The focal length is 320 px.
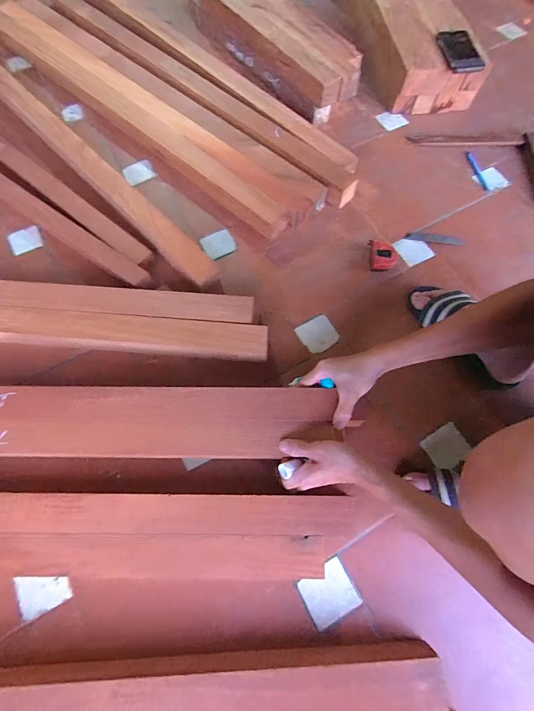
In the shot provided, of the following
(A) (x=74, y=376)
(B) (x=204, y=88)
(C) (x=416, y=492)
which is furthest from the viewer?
(B) (x=204, y=88)

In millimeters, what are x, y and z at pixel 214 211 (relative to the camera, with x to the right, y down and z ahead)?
(-124, -338, 764)

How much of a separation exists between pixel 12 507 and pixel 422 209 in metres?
0.99

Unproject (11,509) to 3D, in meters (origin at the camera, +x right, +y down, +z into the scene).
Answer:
(-0.384, 0.233, 0.489)

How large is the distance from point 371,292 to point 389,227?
0.614 feet

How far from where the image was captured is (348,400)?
0.50 metres

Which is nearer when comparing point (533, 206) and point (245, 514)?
point (245, 514)

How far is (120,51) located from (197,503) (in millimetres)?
1199

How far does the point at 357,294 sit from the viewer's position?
0.70 meters

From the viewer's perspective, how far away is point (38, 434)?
51.8 cm

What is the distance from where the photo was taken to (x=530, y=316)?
417 mm

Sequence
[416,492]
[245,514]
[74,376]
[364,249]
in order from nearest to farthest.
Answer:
[416,492] → [245,514] → [74,376] → [364,249]

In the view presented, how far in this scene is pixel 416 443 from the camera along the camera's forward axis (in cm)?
59.1

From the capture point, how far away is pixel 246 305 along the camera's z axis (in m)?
0.61

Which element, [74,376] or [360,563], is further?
[74,376]

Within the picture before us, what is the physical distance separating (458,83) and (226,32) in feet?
2.19

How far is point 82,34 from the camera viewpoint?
0.93 meters

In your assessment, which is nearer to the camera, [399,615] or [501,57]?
[399,615]

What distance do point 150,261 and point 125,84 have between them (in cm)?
55.8

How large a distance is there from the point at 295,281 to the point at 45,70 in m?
0.96

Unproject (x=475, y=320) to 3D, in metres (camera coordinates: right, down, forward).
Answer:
(0.284, -0.048, 0.442)

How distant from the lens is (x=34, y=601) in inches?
19.30

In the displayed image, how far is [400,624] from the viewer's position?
48.9 cm
